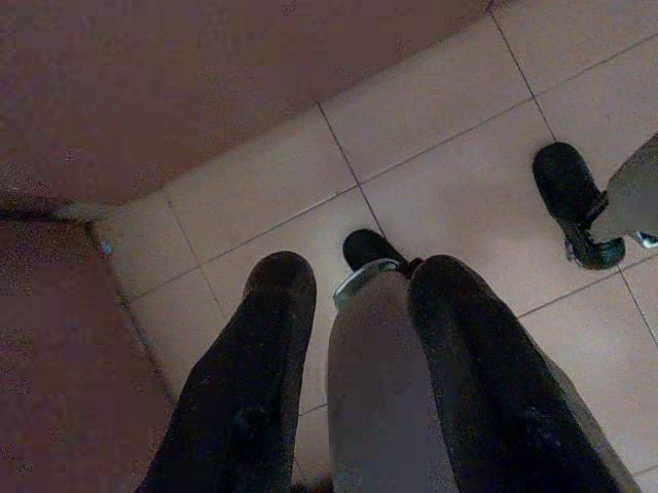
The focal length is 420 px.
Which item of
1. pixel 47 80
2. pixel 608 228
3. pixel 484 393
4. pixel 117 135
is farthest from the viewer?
pixel 608 228

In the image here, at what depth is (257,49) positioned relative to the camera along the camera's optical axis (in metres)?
0.398

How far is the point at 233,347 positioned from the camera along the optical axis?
66 mm

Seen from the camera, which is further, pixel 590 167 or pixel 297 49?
pixel 590 167

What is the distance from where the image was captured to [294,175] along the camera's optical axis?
0.616m

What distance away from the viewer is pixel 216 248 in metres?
0.634

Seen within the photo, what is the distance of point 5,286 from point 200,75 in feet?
1.020

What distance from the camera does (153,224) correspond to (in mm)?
639

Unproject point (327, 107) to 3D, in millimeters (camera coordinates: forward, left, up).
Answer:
(604, 7, 200)

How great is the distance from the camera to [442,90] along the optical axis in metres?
0.589

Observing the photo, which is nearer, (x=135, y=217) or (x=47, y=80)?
(x=47, y=80)

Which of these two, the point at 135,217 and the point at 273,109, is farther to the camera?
the point at 135,217

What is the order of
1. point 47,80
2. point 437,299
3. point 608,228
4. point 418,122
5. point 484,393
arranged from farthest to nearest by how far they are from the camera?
point 418,122 > point 608,228 > point 47,80 > point 437,299 > point 484,393

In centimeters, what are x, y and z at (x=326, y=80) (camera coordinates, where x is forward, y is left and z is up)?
(55.3, 0.8, 21.9)

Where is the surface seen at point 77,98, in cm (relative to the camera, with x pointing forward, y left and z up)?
(34.2, 21.1, 12.1)

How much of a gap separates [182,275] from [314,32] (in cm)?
40.8

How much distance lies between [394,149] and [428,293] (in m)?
0.539

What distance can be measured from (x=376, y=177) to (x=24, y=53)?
43.1 cm

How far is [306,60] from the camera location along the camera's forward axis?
470mm

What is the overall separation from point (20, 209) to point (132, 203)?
0.156 meters

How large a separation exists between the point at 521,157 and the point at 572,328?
260mm

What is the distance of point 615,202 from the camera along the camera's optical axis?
1.474 feet

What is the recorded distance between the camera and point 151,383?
2.012 ft
